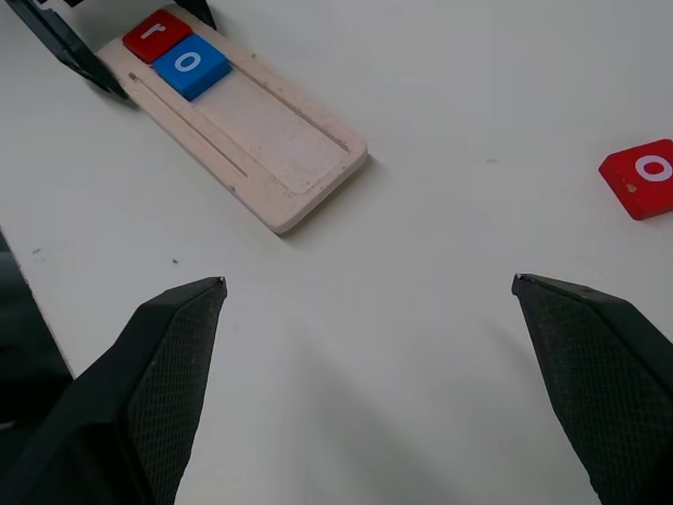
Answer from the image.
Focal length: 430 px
the surface at x=80, y=382 camera depth (mm): 60
the surface at x=339, y=165 compared to the surface at x=194, y=301, nearer: surface at x=194, y=301
3D dist the surface at x=575, y=441 to the surface at x=111, y=59 (mm): 288
farther object (the surface at x=111, y=59 | the surface at x=189, y=387): surface at x=111, y=59
deeper object, the surface at x=575, y=441 vs the surface at x=334, y=116: surface at x=334, y=116
3D dist the surface at x=339, y=165 to the surface at x=194, y=301 (mm): 130
the surface at x=334, y=116 ↔ the surface at x=189, y=387 distance (mm): 166
